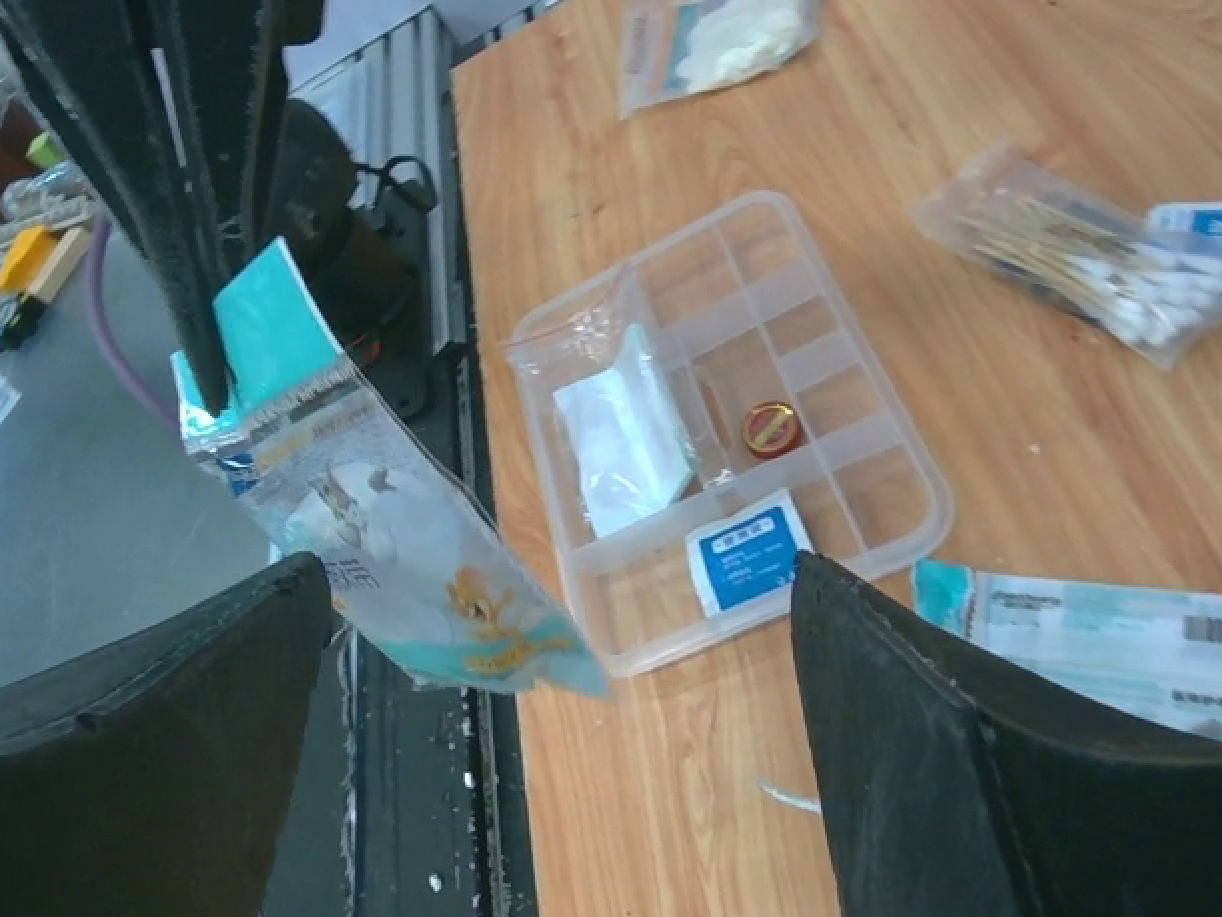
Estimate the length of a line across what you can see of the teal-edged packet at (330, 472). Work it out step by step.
Real size ≈ 8.4 cm
Opposite edges: (218, 325), (496, 690)
Apparent size = √((496 - 218)² + (690 - 325)²) = 459 px
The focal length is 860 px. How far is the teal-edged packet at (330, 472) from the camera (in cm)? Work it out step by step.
Distance from the camera = focal length · real size / apparent size = 860 · 8.4 / 459 = 15.7 cm
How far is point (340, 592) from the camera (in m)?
0.165
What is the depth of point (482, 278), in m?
0.522
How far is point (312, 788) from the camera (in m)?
0.411
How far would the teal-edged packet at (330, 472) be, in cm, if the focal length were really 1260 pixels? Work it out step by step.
Distance from the camera = focal length · real size / apparent size = 1260 · 8.4 / 459 = 23.1 cm
